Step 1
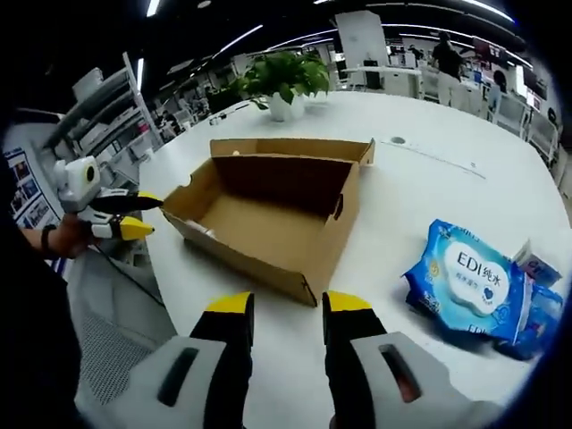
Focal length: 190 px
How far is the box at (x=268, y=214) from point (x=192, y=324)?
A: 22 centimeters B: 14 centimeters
A: 22 centimeters
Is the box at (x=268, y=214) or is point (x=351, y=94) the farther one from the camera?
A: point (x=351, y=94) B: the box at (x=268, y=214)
A: point (x=351, y=94)
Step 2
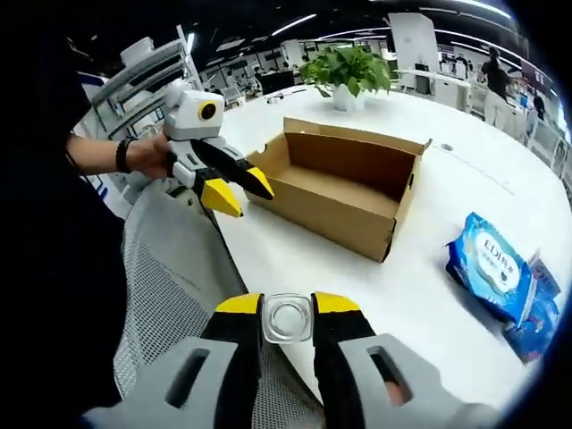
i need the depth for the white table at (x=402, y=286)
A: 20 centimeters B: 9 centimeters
A: 20 centimeters
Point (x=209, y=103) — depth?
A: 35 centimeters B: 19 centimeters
B: 19 centimeters
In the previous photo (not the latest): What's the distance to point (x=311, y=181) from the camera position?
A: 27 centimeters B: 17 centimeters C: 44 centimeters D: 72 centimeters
A: 27 centimeters
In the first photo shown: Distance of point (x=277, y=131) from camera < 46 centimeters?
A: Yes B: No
B: No
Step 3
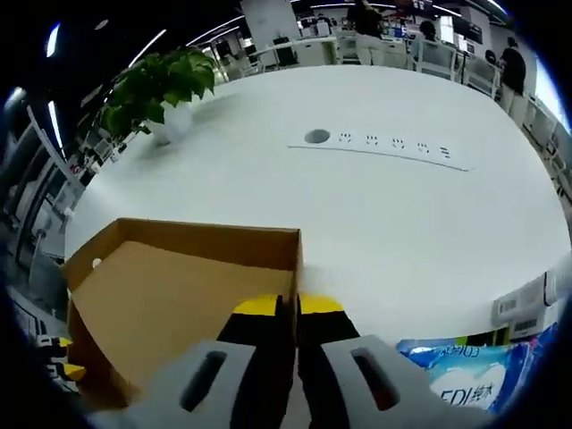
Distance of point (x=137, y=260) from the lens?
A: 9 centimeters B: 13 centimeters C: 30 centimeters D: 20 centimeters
D: 20 centimeters
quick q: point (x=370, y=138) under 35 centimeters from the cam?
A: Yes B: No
A: Yes
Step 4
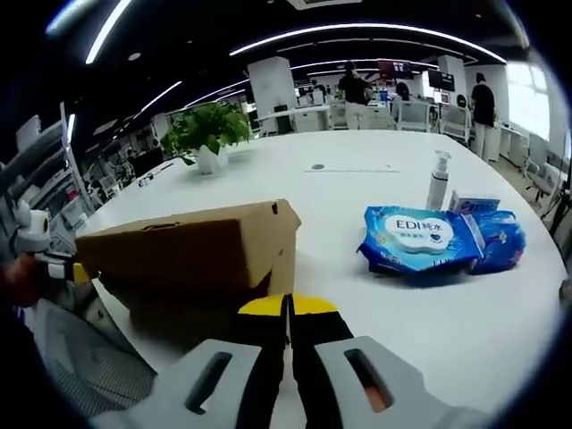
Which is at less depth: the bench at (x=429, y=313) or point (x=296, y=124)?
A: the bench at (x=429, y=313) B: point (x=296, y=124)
A: the bench at (x=429, y=313)
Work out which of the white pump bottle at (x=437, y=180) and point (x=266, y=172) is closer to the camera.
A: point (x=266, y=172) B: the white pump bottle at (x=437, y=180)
B: the white pump bottle at (x=437, y=180)
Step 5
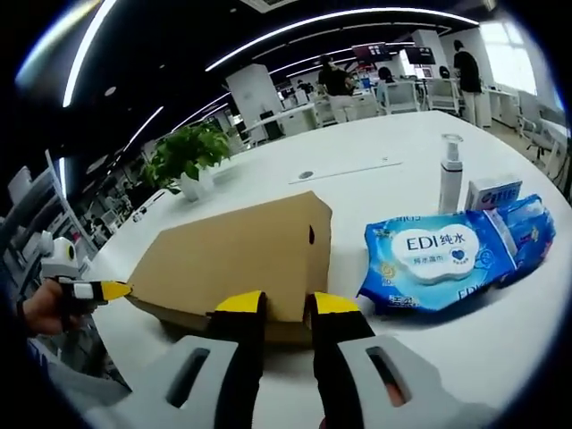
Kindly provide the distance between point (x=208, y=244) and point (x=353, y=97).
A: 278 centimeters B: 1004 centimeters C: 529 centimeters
A: 278 centimeters
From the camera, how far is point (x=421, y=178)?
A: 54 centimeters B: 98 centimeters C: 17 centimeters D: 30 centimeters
D: 30 centimeters
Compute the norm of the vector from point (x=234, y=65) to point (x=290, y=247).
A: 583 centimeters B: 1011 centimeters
A: 583 centimeters
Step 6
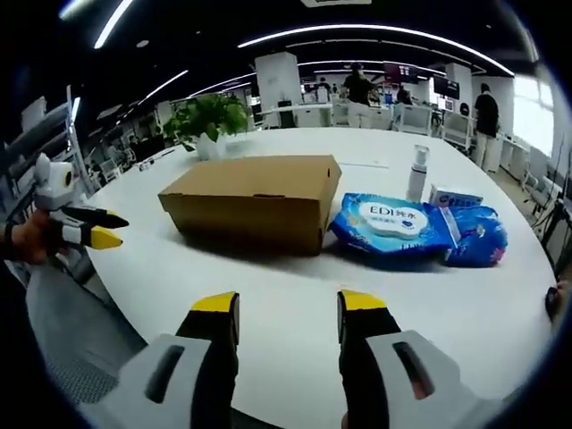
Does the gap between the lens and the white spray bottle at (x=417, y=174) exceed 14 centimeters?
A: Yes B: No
A: Yes
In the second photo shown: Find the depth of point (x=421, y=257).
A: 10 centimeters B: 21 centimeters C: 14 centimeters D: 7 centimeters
B: 21 centimeters
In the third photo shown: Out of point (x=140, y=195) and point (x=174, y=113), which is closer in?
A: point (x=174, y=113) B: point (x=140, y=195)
B: point (x=140, y=195)
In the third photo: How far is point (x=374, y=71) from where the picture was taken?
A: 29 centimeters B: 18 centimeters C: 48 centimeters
C: 48 centimeters
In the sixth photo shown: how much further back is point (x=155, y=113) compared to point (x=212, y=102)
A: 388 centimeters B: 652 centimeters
A: 388 centimeters
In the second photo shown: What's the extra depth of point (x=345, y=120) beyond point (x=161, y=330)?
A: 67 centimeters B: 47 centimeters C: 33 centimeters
B: 47 centimeters
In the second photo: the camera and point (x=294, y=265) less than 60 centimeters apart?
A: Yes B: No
A: Yes
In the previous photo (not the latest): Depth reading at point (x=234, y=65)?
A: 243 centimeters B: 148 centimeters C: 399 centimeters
C: 399 centimeters
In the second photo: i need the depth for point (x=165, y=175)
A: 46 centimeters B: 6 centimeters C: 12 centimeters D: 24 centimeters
D: 24 centimeters
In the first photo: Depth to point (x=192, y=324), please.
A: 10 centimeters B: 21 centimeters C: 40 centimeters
B: 21 centimeters
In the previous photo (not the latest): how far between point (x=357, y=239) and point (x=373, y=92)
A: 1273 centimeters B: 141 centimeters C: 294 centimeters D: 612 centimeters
C: 294 centimeters
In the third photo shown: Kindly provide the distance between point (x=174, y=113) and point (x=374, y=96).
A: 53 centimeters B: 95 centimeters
A: 53 centimeters
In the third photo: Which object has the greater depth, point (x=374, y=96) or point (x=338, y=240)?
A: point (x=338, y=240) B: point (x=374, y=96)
B: point (x=374, y=96)
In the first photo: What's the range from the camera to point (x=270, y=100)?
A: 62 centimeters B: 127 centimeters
A: 62 centimeters
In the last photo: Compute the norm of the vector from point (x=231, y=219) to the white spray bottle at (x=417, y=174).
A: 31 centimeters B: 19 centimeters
A: 31 centimeters
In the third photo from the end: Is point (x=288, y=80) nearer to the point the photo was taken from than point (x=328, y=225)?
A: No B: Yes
A: No
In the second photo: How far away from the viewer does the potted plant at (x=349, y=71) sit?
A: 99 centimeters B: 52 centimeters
B: 52 centimeters
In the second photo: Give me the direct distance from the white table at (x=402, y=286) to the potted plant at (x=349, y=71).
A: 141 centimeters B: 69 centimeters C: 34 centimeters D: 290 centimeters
B: 69 centimeters
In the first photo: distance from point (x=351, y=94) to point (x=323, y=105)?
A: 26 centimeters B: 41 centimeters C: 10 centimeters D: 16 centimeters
A: 26 centimeters
